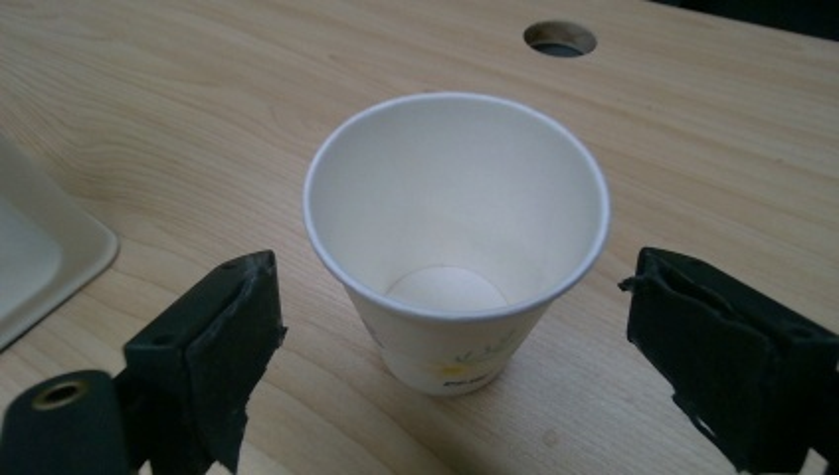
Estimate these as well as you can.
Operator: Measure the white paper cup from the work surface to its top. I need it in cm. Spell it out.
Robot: eight centimetres
